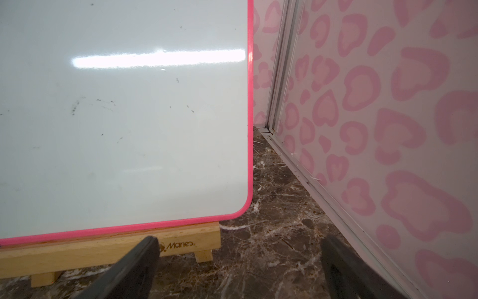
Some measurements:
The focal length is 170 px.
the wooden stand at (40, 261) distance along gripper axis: 2 cm
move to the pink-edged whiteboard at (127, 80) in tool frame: 10 cm left, 7 cm up and 10 cm forward
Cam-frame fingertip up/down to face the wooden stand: Down
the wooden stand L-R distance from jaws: 16 cm left
